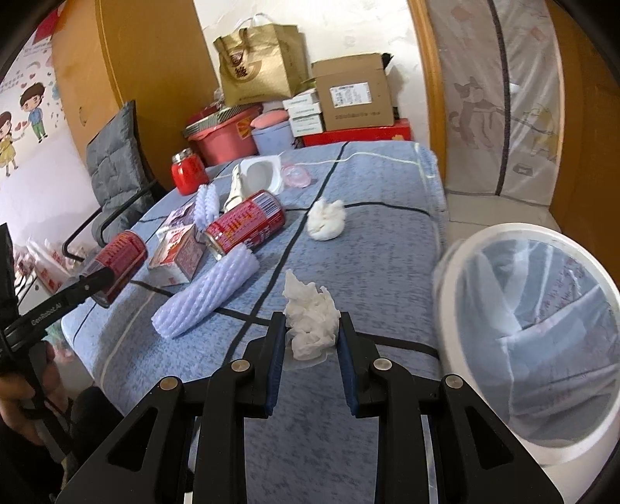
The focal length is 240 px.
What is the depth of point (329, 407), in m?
0.12
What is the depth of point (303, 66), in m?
0.70
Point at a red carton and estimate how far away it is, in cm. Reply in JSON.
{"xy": [401, 130], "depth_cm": 68.0}
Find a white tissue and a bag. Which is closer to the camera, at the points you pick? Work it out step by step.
White tissue: at (326, 217), depth: about 22.9 cm
Bag: at (263, 65), depth: about 60.2 cm
Depths: 22.9 < 60.2
Answer: white tissue
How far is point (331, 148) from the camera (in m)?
0.47
